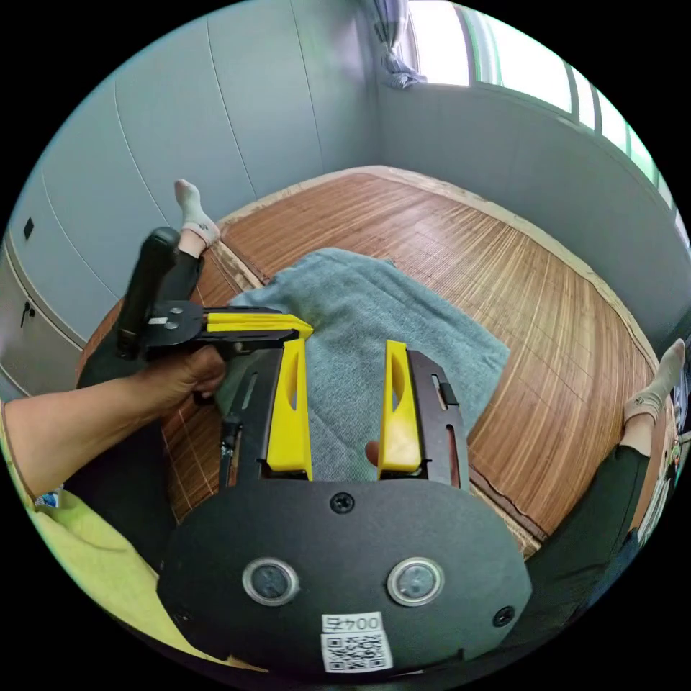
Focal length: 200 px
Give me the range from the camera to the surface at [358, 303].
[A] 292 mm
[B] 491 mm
[A] 292 mm
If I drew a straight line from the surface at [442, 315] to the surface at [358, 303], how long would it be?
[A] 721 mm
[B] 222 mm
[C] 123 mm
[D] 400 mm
[C] 123 mm
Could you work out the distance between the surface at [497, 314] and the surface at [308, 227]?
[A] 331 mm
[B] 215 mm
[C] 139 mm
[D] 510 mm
[D] 510 mm
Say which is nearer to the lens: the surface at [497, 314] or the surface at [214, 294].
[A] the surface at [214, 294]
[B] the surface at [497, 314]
[B] the surface at [497, 314]
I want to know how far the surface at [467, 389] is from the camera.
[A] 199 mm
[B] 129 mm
[A] 199 mm
